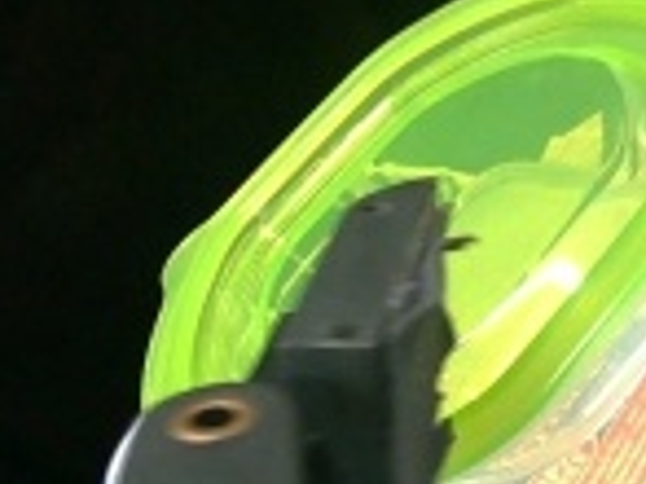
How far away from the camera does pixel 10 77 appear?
1133 millimetres

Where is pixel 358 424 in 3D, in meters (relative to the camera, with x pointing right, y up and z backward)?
(0.003, -0.015, -0.081)

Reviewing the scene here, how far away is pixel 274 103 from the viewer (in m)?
1.273

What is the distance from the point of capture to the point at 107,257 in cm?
123.4

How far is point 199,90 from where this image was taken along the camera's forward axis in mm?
1229

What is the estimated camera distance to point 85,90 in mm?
1173

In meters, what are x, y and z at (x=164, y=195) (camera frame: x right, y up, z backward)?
(-0.186, 0.058, -1.243)

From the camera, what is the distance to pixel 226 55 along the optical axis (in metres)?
1.234

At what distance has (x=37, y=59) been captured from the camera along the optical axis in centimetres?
114.1

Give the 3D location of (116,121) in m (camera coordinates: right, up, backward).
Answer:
(-0.234, 0.144, -1.196)

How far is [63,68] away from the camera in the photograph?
115.6cm

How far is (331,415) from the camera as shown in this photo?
8.1 centimetres
